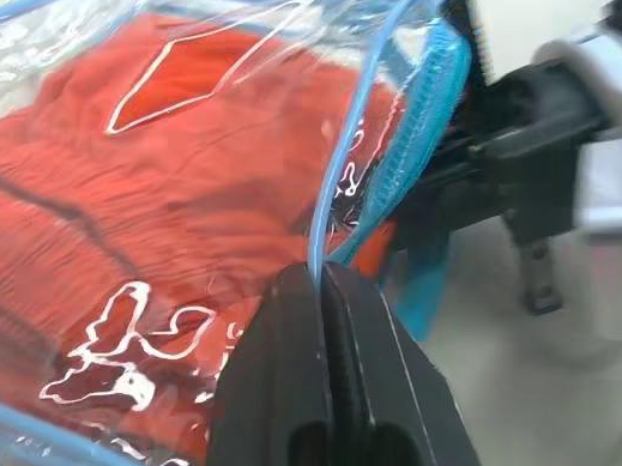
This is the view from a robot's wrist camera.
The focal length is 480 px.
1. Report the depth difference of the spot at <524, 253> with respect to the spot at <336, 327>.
By about 8.7 centimetres.
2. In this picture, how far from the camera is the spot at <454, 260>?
It's roughly 18.1 centimetres from the lens.
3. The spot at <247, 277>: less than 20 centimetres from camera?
yes
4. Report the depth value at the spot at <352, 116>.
Looks like 12.1 centimetres.
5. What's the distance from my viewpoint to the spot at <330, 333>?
Close to 7.3 centimetres.
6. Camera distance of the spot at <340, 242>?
Around 10.7 centimetres.
